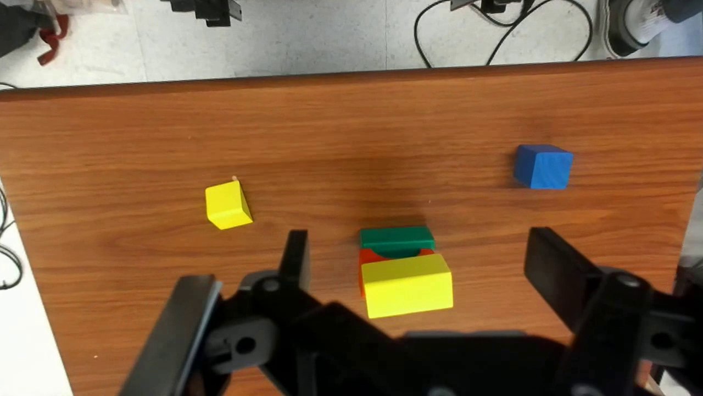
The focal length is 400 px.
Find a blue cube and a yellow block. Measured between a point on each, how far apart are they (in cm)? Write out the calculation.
Blue cube: pixel (542, 161), depth ~ 31.1 cm
Yellow block: pixel (406, 282), depth ~ 28.0 cm
Offset across the image ~ 13.9 cm
Depth offset = 31.1 - 28.0 = 3.1 cm
Total distance = sqrt(offset across the image**2 + depth offset**2) = sqrt(13.9**2 + 3.1**2) = 14.2 cm
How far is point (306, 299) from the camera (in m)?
0.105
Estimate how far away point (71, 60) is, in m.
1.007
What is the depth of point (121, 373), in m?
0.399
